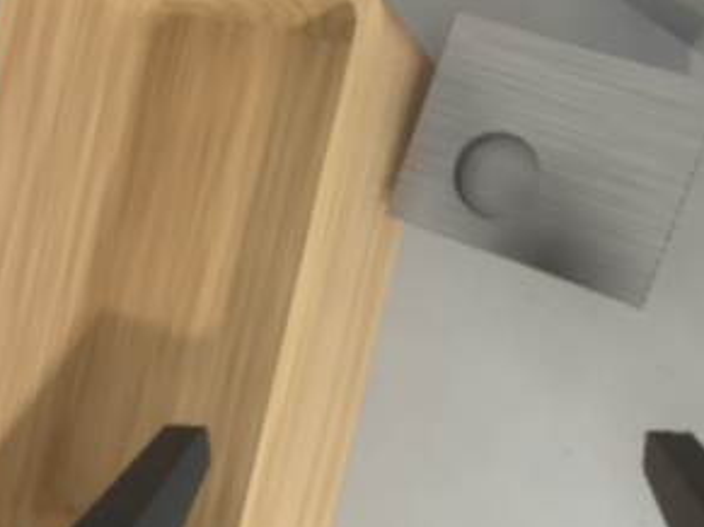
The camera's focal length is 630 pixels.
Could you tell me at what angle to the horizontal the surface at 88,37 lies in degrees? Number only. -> 90
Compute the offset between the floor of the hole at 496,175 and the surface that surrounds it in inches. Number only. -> 0.8
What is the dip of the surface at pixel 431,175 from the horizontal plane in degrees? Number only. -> 0
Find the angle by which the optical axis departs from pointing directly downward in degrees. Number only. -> 19
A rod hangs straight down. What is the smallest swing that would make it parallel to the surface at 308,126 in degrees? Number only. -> 90
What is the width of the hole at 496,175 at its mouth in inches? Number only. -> 1.2
